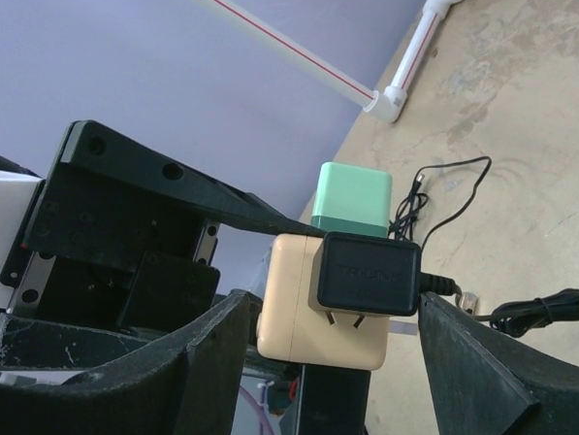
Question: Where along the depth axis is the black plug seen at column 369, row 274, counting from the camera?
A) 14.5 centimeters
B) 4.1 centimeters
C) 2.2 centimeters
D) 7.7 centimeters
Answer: A

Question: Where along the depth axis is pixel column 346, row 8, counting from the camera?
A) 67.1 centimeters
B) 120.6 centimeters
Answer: A

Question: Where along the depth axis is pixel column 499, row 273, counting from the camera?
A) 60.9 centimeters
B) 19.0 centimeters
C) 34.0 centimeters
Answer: C

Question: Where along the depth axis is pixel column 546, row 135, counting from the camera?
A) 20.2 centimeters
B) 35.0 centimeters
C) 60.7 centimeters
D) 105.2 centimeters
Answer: B

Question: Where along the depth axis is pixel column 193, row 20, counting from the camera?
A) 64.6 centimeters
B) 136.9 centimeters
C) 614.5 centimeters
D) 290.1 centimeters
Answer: A

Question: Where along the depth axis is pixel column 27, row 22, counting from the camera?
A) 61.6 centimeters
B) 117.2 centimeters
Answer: A

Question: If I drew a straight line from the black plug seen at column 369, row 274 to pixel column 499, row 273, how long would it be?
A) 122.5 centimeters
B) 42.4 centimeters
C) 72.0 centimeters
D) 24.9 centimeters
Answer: D

